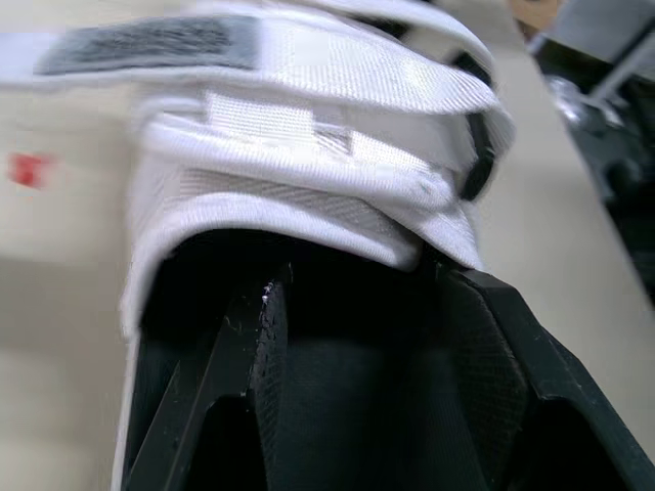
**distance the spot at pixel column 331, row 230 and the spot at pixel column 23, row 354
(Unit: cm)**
9.2 cm

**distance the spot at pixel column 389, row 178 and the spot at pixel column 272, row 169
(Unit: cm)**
2.0 cm

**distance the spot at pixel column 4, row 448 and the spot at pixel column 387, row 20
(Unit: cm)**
13.7 cm

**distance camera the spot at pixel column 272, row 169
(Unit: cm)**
6.4 cm

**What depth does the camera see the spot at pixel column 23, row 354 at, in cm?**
10.4 cm

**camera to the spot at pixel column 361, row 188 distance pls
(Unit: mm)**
69 mm

